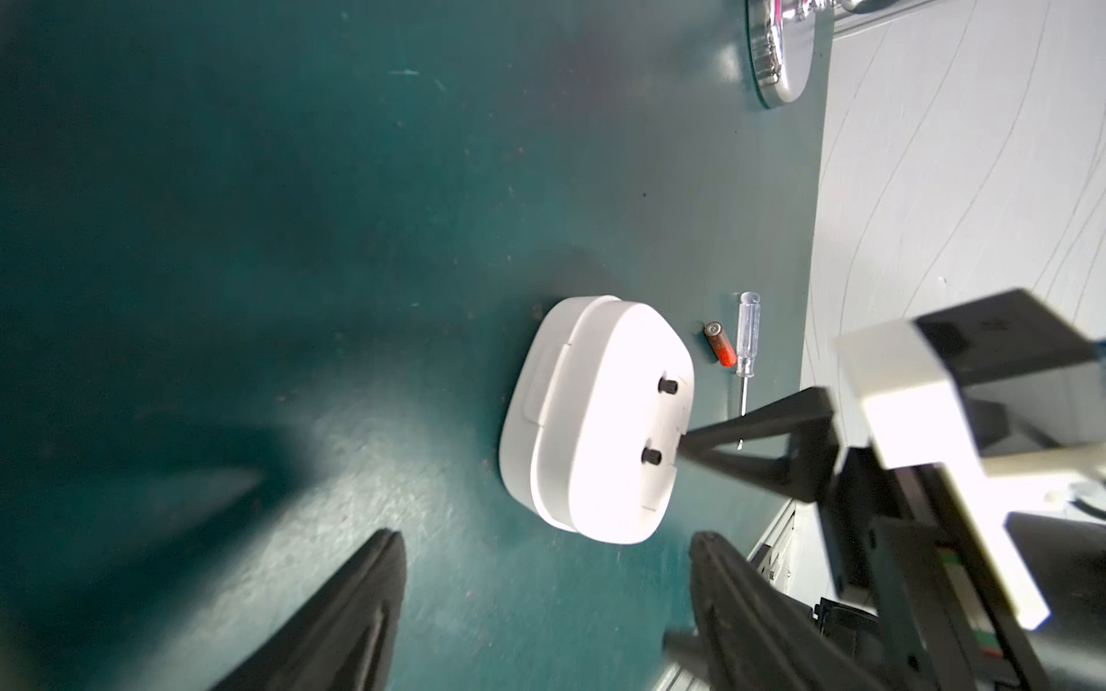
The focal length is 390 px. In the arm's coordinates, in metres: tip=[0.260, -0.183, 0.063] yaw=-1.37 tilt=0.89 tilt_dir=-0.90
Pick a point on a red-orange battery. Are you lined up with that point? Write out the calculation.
Red-orange battery: at (716, 337)
Going straight down, the gripper lands at: (431, 484)
Error right in the picture ~ 0.238 m
Error up in the picture ~ 0.027 m
Picture right, in the arm's axes = (cos(yaw), sin(yaw)) = (cos(-1.37), sin(-1.37)) = (0.199, -0.980)
Picture up, in the arm's axes = (-sin(yaw), cos(yaw)) = (0.980, 0.199)
Move = error right * picture right + error up * picture up = 0.238 * (0.199, -0.980) + 0.027 * (0.980, 0.199) = (0.074, -0.228) m
New position = tip + move = (0.260, -0.183) + (0.074, -0.228) = (0.334, -0.411) m
Length of the move = sqrt(0.074**2 + (-0.228)**2) = 0.240 m
Lined up (within 0.02 m)? 0.240 >= 0.02, so no
